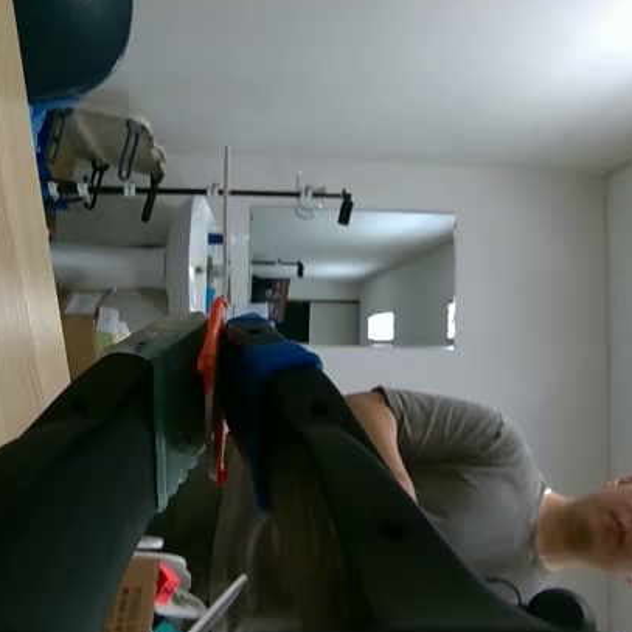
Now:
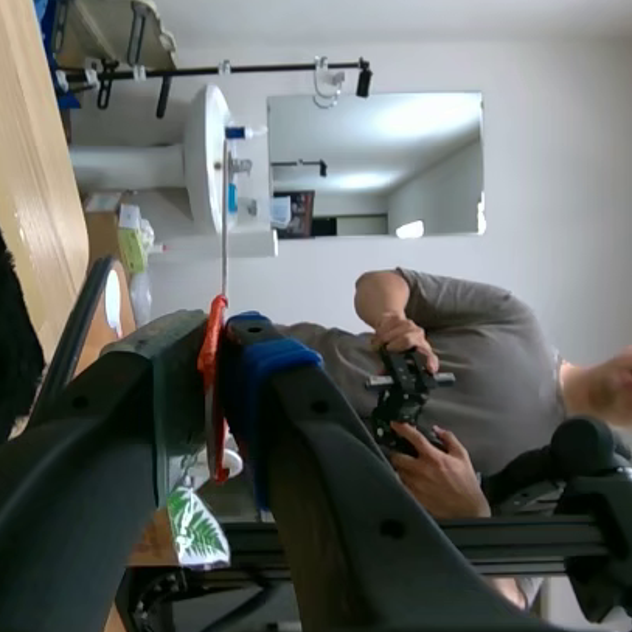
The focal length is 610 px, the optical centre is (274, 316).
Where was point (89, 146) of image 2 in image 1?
[72, 244]
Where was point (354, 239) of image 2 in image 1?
[329, 348]
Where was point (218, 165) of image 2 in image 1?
[199, 269]
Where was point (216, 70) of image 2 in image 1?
[204, 192]
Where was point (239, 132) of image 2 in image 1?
[222, 238]
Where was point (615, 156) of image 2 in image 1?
[580, 281]
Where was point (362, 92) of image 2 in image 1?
[344, 220]
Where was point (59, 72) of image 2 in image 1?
[51, 183]
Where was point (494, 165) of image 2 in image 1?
[466, 283]
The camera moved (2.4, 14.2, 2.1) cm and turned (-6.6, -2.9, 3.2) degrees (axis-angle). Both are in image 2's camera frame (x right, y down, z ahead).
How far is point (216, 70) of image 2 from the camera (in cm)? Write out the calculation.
Match in image 1: (204, 192)
Lens distortion: small
Corrected for the turn = (204, 192) rotated by (6.6, 2.9, -3.2) degrees = (225, 121)
Parallax in y = 121 - 70 = 51 px
Pixels from centre = 121 - 316 = -195 px
Depth = (focal length * move down - pixels from centre * move ahead) / parallax = (610 * 14.2 - (-195) * 2.1) / 51 = (8662 - (-409.5)) / 51 = 9071.5 / 51 = 177.9 cm
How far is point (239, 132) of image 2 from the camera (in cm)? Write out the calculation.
Match in image 1: (222, 238)
Lens distortion: small
Corrected for the turn = (222, 238) rotated by (6.6, 2.9, -3.2) degrees = (246, 168)
Parallax in y = 168 - 132 = 36 px
Pixels from centre = 168 - 316 = -148 px
Depth = (focal length * move down - pixels from centre * move ahead) / parallax = (610 * 14.2 - (-148) * 2.1) / 36 = (8662 - (-310.8)) / 36 = 8972.8 / 36 = 249.2 cm
